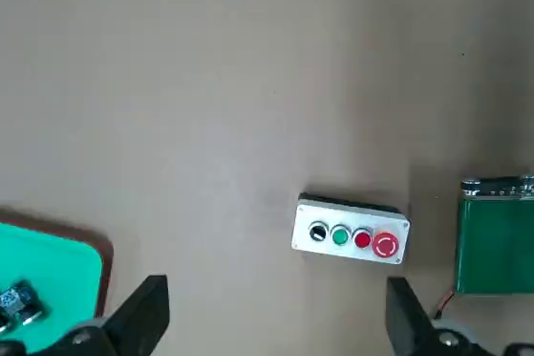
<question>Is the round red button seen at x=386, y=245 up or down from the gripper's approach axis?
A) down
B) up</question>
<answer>A)</answer>
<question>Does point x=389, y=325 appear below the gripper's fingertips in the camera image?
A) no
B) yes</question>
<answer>B)</answer>
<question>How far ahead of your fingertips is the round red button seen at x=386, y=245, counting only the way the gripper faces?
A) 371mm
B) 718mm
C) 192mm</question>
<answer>A)</answer>
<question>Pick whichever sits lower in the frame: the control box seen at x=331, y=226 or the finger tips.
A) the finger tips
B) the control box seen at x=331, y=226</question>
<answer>A)</answer>
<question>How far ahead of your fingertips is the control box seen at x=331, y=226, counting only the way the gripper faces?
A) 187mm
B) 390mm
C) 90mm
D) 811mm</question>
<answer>B)</answer>
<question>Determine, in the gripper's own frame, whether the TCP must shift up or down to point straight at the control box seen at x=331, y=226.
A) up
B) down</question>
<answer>B)</answer>
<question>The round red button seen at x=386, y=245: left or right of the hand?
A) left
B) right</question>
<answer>B)</answer>
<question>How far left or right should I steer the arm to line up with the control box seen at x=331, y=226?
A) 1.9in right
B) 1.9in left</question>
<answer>A)</answer>
